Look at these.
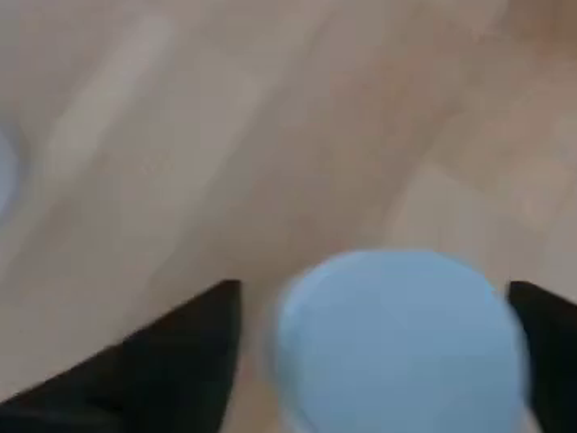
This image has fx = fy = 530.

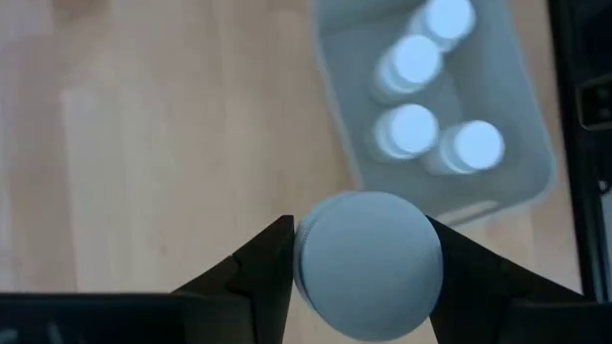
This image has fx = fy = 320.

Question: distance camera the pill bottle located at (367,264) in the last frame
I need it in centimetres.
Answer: about 7.7 cm

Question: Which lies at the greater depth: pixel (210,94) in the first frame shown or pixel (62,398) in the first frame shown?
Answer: pixel (210,94) in the first frame shown

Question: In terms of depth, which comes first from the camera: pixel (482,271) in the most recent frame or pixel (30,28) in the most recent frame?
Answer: pixel (482,271) in the most recent frame

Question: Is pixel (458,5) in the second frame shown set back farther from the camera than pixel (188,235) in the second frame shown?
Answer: no

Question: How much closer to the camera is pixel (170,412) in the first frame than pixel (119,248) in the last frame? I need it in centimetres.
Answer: 21.0 cm

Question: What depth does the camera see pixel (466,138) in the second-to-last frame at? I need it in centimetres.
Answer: about 16.2 cm

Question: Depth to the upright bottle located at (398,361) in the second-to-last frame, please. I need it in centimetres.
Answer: about 7.4 cm

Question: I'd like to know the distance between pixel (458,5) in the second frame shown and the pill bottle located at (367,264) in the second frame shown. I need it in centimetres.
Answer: about 23.6 cm

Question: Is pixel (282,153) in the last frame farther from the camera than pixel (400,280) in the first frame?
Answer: yes

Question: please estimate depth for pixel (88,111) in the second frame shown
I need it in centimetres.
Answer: about 28.6 cm

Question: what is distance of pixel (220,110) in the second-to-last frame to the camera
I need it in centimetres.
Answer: about 15.3 cm

